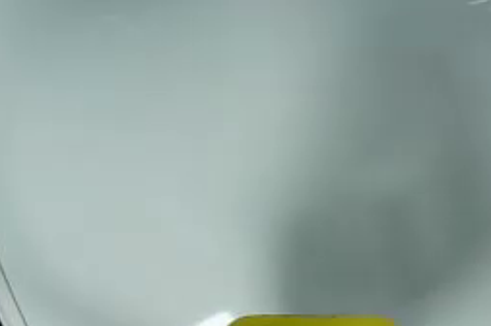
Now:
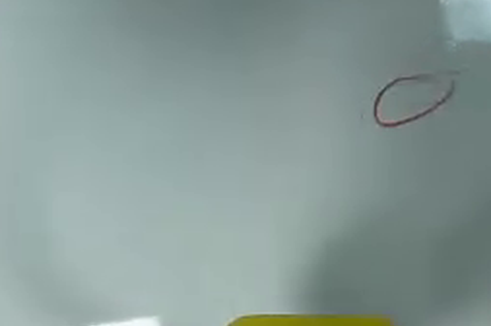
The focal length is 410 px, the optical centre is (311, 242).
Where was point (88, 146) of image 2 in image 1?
out of view
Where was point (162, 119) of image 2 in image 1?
out of view
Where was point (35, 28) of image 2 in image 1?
out of view
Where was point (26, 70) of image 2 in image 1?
out of view
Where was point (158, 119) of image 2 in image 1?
out of view
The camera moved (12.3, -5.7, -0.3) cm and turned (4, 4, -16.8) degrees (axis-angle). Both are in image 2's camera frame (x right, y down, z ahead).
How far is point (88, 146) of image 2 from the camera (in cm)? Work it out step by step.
In image 1: out of view, so can't triangulate
Depth by eye ≈ 18.1 cm
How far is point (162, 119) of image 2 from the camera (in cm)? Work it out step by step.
In image 1: out of view, so can't triangulate
Depth by eye ≈ 18.4 cm
